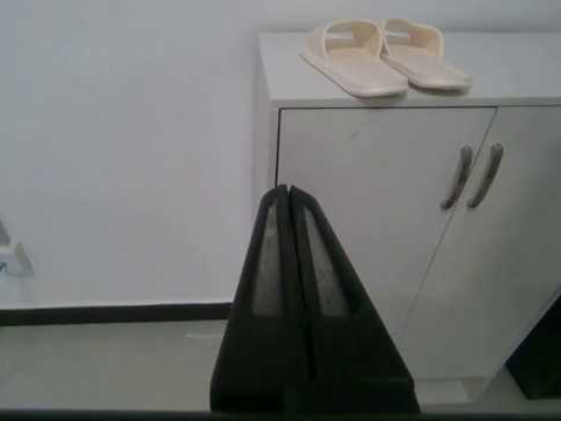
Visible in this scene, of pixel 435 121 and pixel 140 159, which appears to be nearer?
pixel 435 121

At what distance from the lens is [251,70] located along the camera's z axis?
58.8 cm

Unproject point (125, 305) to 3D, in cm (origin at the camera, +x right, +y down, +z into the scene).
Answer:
(-36.5, 22.4, 87.0)

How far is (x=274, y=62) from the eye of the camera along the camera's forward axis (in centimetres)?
43.8

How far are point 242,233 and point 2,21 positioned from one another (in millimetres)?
511

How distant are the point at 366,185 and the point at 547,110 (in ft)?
0.651

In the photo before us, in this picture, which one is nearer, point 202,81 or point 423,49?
point 423,49

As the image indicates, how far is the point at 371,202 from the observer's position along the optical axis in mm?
452

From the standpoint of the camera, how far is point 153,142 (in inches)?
25.08

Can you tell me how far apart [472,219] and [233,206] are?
411 millimetres

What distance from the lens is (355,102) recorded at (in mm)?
370

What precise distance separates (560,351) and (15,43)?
1088 millimetres

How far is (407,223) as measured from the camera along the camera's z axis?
482 mm

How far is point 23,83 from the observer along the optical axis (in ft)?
1.816

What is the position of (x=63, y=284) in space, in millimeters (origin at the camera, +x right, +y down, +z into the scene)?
(-482, 165, 812)

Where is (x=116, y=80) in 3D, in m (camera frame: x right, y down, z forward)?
(-0.253, -0.200, 0.570)

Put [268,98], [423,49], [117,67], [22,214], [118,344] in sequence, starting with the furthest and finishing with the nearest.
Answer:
[118,344] → [22,214] → [117,67] → [423,49] → [268,98]

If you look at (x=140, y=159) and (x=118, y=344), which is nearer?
(x=140, y=159)

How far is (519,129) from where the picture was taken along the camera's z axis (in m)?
0.421

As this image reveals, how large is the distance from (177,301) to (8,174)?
43.8cm

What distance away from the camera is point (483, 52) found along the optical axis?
0.523 metres

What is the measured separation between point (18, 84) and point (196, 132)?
0.277m

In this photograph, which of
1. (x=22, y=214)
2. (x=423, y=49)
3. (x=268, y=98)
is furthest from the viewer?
(x=22, y=214)
